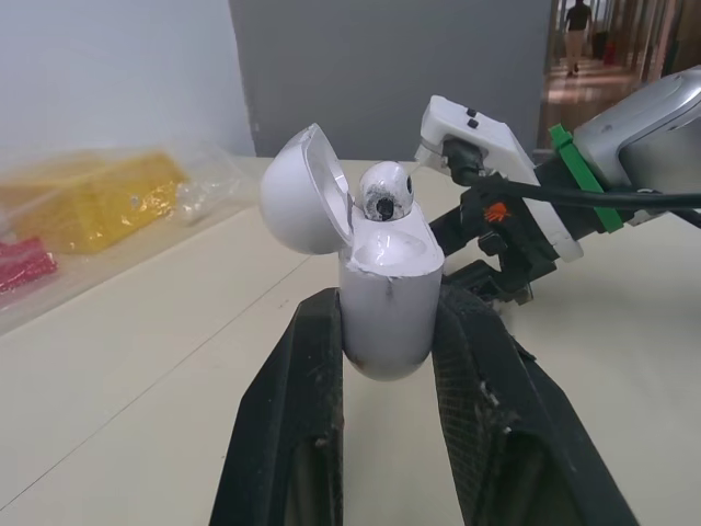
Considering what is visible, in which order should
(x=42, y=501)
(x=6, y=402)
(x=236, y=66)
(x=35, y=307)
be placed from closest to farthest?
(x=42, y=501) → (x=6, y=402) → (x=35, y=307) → (x=236, y=66)

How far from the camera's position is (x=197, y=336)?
0.31 metres

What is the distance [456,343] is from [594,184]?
0.578 feet

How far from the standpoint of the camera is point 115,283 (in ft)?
1.34

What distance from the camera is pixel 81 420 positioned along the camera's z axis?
245 millimetres

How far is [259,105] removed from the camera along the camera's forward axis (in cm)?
89.1

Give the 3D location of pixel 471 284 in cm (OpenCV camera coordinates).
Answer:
(7.0, 1.3, 25.2)

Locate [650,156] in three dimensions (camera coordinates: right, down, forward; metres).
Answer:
(0.139, -0.050, 0.199)

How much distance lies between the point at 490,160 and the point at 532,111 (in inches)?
22.07

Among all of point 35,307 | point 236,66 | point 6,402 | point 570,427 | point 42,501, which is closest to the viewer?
point 570,427

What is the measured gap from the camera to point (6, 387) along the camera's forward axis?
280 millimetres

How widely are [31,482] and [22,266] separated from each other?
0.26 metres

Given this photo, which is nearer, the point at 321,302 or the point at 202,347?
the point at 321,302

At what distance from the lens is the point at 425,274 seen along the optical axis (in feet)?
0.26

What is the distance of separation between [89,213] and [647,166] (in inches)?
18.40

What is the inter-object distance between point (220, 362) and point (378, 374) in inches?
8.43

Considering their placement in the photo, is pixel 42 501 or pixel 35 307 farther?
pixel 35 307

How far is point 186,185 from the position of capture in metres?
0.55

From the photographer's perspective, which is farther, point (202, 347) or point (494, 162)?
point (202, 347)

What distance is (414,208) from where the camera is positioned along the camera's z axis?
91mm

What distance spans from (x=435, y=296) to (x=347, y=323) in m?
0.02

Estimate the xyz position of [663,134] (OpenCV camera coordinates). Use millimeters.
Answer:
(142, -59, 194)

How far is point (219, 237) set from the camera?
487 millimetres
